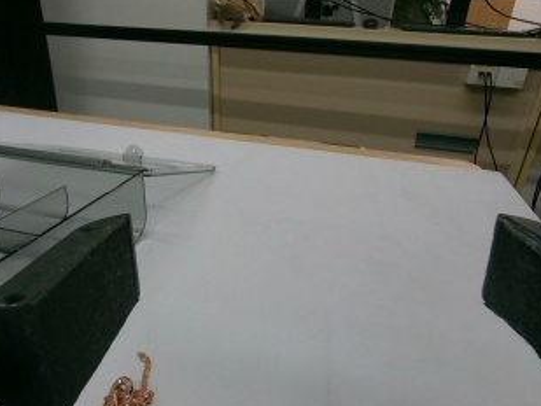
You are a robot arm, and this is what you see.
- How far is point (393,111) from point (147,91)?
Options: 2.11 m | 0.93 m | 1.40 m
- 0.93 m
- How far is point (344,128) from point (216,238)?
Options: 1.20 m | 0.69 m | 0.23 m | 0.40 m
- 1.20 m
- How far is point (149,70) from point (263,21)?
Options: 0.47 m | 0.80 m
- 0.47 m
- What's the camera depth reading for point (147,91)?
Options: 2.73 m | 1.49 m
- 1.49 m
